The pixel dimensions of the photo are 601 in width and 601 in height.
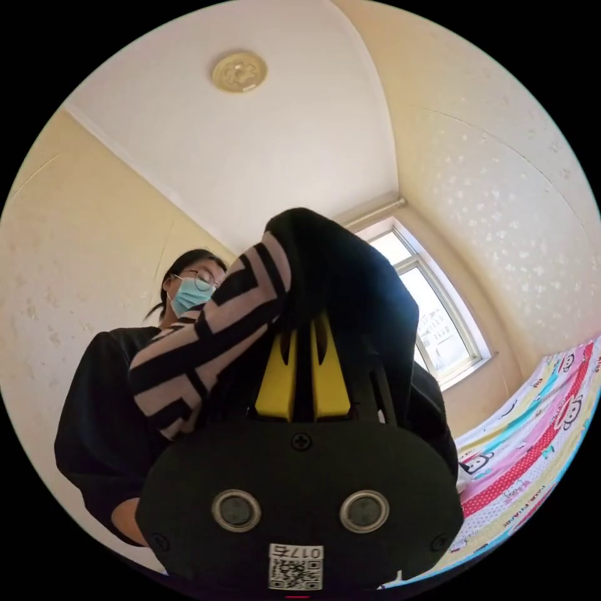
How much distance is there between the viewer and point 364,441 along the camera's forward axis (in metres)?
0.04

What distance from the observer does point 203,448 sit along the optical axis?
1.54 inches

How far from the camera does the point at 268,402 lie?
0.198 ft

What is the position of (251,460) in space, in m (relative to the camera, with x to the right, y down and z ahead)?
(-0.014, 0.044, 0.038)

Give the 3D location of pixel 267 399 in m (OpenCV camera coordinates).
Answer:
(-0.012, 0.036, 0.061)

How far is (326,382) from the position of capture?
0.07 m

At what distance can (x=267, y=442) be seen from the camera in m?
0.04

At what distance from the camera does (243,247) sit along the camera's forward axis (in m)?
2.11

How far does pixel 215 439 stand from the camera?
4.2cm

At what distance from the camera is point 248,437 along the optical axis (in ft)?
0.14

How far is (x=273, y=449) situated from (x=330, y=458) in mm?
17

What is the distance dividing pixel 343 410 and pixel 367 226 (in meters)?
2.21

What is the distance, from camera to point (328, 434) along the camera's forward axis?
4.5 centimetres

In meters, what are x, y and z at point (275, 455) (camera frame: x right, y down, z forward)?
(-0.007, 0.043, 0.040)
